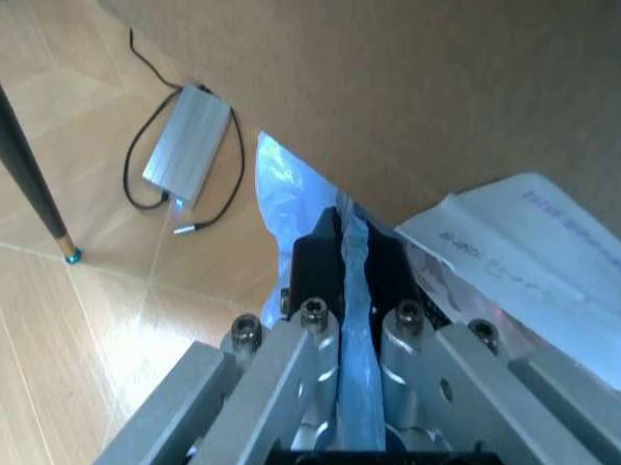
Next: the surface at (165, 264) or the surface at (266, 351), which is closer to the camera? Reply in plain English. Comparing the surface at (165, 264) and the surface at (266, 351), the smaller distance from the camera belongs to the surface at (266, 351).
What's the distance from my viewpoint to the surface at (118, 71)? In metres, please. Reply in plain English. Relative to the camera, the surface at (118, 71) sits at a depth of 0.974 meters.
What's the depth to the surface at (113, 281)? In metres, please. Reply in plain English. The camera depth at the surface at (113, 281) is 0.816 meters.
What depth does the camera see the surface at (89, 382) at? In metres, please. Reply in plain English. The estimated depth of the surface at (89, 382) from the camera is 0.750 meters.
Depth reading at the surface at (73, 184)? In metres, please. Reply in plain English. The camera depth at the surface at (73, 184) is 0.862 meters.
